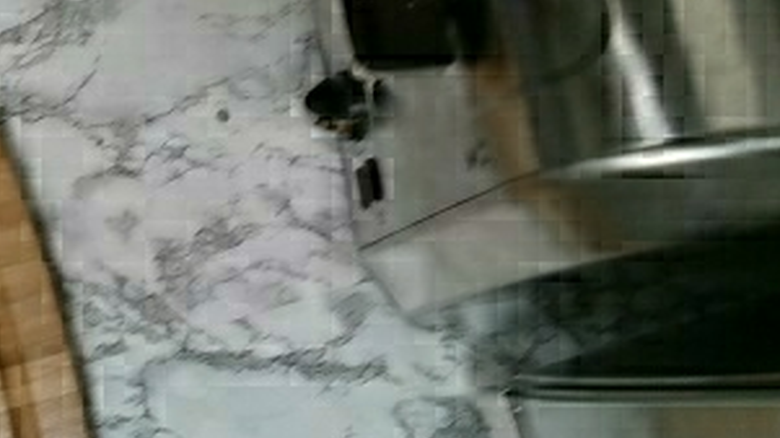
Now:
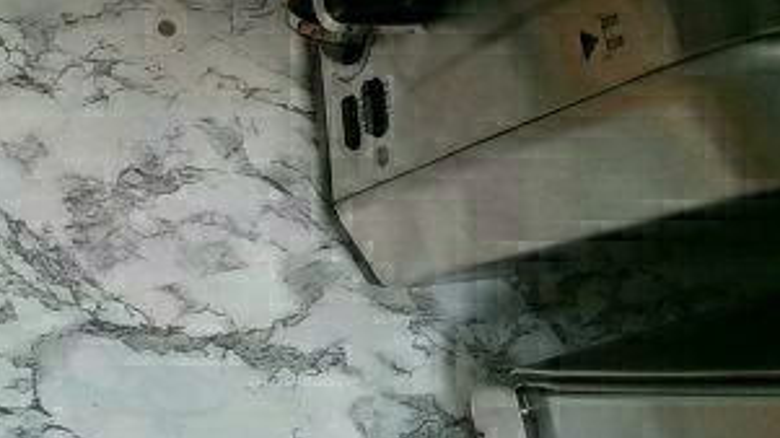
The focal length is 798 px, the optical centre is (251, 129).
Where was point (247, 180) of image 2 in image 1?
[296, 231]
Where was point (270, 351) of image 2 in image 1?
[324, 366]
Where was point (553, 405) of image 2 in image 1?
[532, 408]
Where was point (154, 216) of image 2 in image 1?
[224, 265]
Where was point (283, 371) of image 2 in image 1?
[336, 382]
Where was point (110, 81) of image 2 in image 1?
[182, 163]
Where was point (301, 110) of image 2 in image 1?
[336, 169]
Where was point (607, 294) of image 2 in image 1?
[623, 303]
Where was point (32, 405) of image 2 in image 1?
[144, 414]
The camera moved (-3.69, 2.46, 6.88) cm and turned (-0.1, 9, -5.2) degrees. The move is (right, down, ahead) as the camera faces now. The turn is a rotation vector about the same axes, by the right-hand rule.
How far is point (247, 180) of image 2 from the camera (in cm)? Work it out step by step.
Same point in image 1: (296, 231)
Lens distortion: small
Without the rotation = (296, 231) rotated by (0.1, -9, 5.2) degrees = (161, 228)
Parallax in x = 161 − 247 = -86 px
Pixels from centre = 161 − 251 = -90 px
Depth = (focal length × move right − pixels from centre × move ahead) ÷ parallax = (798 × (-3.69) − (-90) × 6.88) ÷ (-86) = (-2944.62 − (-619.2)) ÷ (-86) = -2325.42 ÷ (-86) = 27.0 cm
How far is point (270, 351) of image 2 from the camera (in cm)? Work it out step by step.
Same point in image 1: (324, 366)
Lens distortion: small
Without the rotation = (324, 366) rotated by (0.1, -9, 5.2) degrees = (177, 364)
Parallax in x = 177 − 270 = -93 px
Pixels from centre = 177 − 251 = -74 px
Depth = (focal length × move right − pixels from centre × move ahead) ÷ parallax = (798 × (-3.69) − (-74) × 6.88) ÷ (-93) = (-2944.62 − (-509.12)) ÷ (-93) = -2435.5 ÷ (-93) = 26.2 cm
